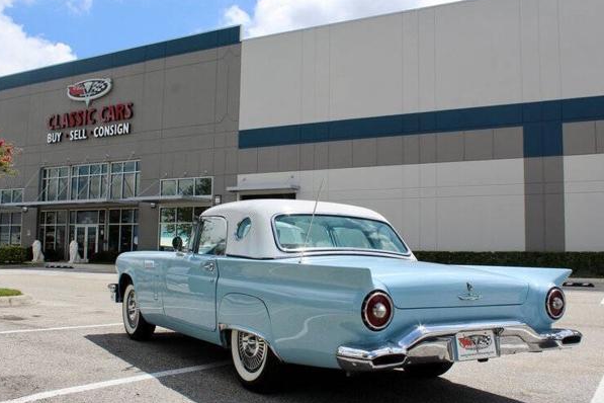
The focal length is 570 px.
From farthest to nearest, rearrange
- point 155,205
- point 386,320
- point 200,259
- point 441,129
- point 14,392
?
point 155,205
point 441,129
point 200,259
point 14,392
point 386,320

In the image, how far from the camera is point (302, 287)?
14.5ft

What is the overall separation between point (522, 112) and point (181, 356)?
2213cm

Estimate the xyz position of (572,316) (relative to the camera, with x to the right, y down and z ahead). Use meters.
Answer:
(5.25, 2.23, 11.22)

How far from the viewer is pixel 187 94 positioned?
32.5 meters

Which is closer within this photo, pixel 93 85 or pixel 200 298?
pixel 200 298

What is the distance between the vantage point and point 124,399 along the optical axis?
4734 mm

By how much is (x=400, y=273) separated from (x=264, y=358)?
1427 mm

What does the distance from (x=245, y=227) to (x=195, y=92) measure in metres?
28.0

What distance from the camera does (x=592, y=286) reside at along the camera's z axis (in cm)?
1973

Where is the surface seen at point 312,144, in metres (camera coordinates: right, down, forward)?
(0.51, -2.87, 28.86)

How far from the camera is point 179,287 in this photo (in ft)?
20.4

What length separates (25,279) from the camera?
20.4 metres

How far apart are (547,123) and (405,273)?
74.8 feet

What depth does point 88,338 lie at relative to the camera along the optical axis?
7.62m

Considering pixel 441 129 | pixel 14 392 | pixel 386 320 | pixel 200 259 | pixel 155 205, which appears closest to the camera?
pixel 386 320

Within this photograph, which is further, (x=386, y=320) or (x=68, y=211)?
(x=68, y=211)

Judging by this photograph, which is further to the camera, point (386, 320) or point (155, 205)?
point (155, 205)

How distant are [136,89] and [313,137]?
1243cm

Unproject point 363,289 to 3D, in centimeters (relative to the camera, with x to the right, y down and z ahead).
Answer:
(42, 60, 395)

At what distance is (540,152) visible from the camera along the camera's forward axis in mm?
24421

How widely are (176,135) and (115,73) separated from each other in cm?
667

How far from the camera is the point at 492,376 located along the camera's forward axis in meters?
5.92
